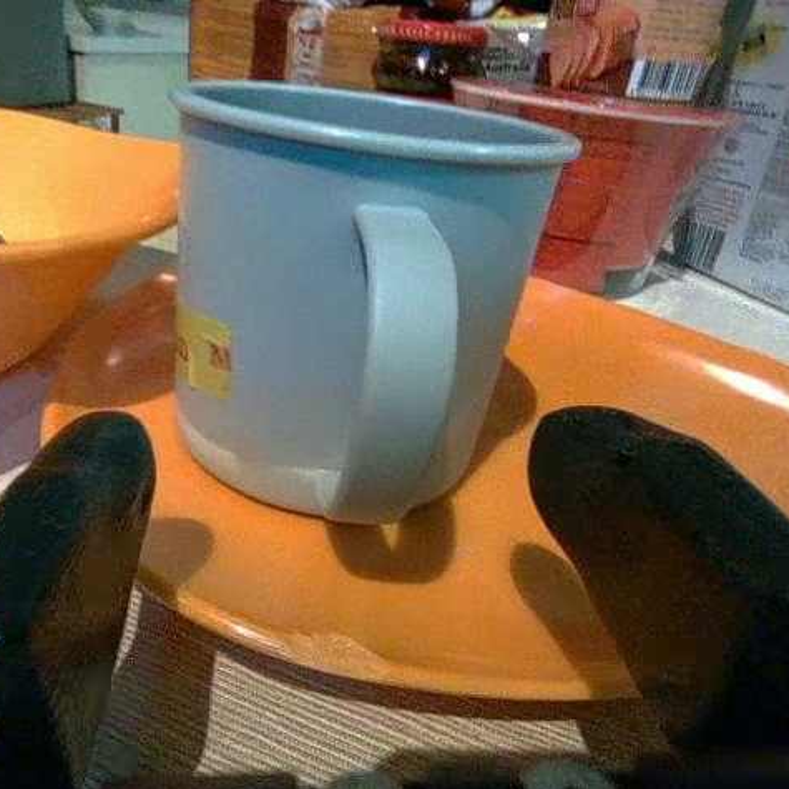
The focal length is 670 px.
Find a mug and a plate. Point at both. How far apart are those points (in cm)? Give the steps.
Mug: pixel (361, 225), depth ≈ 10.6 cm
Plate: pixel (457, 598), depth ≈ 12.3 cm
Gap across the image ≈ 6.7 cm
Depth gap = 12.3 - 10.6 = 1.7 cm
Total distance = sqrt(gap across the image^2 + depth gap^2) = sqrt(6.7^2 + 1.7^2) = 6.9 cm
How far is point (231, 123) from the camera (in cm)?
11.1
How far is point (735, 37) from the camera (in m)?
0.326
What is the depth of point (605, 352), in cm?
23.3
